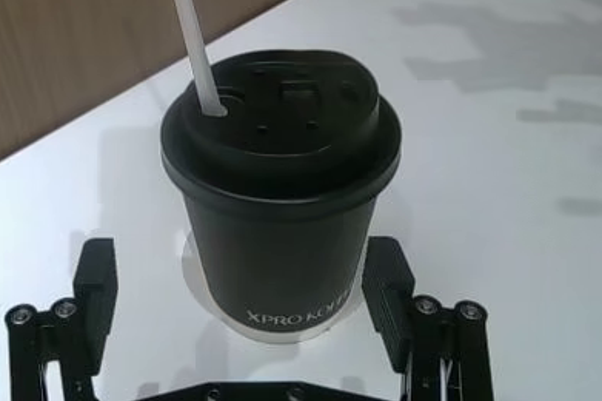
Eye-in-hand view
required jaw opening for the cup	8.0 centimeters
the cup longest dimension	12.2 centimeters
